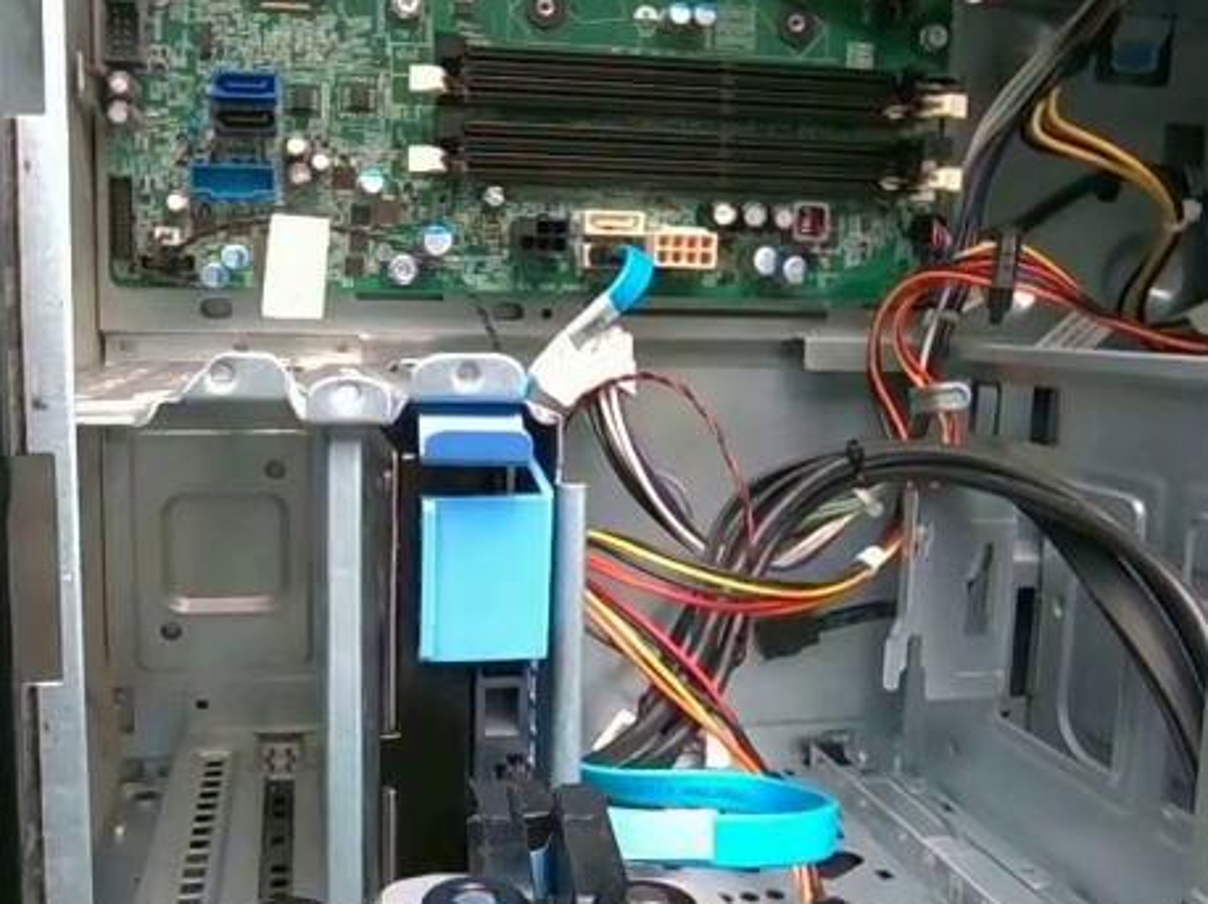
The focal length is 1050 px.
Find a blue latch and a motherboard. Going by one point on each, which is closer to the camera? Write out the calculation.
Blue latch: at (483, 604), depth ≈ 16.2 cm
Motherboard: at (483, 25), depth ≈ 28.9 cm
Depths: 16.2 < 28.9
Closer: blue latch
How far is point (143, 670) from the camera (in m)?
0.310
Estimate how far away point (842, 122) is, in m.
0.303
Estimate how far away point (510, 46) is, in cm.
29.0
